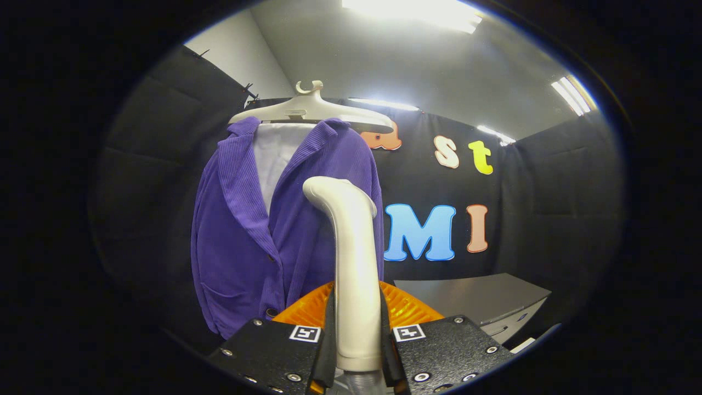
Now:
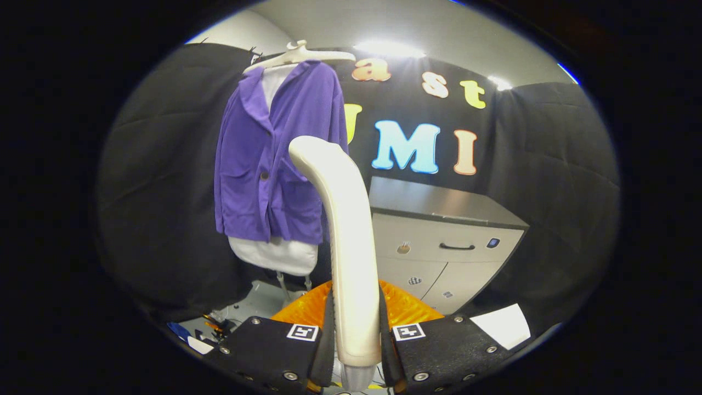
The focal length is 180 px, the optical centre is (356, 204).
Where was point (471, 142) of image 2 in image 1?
[483, 217]
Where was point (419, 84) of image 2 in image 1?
[432, 153]
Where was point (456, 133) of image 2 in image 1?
[469, 209]
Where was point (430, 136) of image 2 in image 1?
[446, 219]
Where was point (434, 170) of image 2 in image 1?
[450, 256]
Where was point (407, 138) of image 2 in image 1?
[421, 224]
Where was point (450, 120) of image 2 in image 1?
[461, 194]
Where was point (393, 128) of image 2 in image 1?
[406, 214]
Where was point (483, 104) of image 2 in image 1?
[491, 168]
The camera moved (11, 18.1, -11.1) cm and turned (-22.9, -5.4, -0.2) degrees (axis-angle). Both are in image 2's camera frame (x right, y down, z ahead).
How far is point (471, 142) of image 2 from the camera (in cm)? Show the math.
In image 1: (483, 217)
Lens distortion: too large to triangulate
Depth ≈ 82.6 cm
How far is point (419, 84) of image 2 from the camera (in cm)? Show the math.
In image 1: (432, 153)
Lens distortion: too large to triangulate
Depth ≈ 76.3 cm
